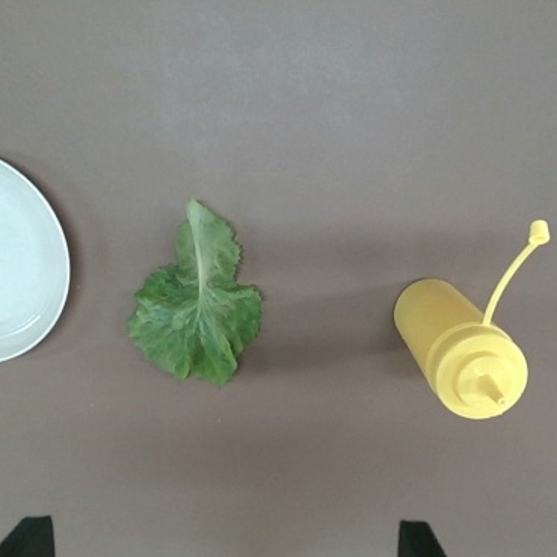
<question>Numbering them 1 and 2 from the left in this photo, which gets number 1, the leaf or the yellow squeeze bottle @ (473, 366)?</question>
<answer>the leaf</answer>
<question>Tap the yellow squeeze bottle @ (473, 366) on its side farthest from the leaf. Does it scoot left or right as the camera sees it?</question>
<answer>left</answer>
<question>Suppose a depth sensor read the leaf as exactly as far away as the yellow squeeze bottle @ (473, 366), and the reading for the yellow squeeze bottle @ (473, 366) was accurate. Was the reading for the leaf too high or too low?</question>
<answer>too low</answer>
